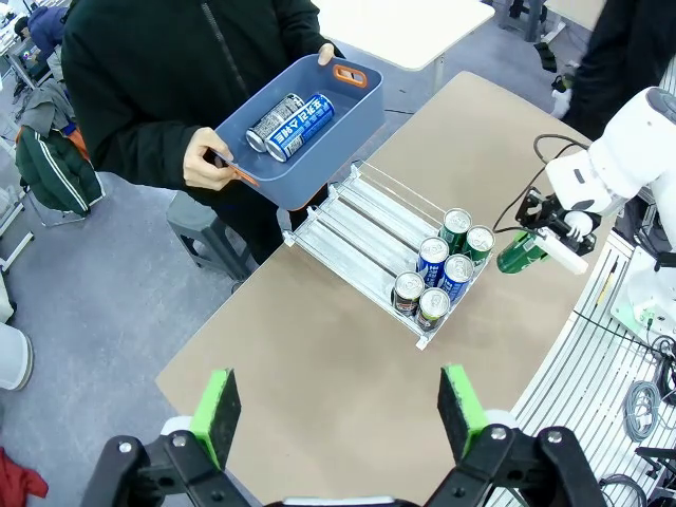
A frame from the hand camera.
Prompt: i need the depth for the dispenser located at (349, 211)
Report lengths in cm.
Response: 85.3 cm

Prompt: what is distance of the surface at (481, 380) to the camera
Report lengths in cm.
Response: 67.3 cm

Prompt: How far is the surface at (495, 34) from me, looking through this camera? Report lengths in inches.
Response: 98.4 in

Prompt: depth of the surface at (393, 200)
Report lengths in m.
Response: 0.859 m

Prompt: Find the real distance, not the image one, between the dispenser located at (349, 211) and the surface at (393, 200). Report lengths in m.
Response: 0.106 m

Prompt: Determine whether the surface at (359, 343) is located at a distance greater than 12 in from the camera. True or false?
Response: true

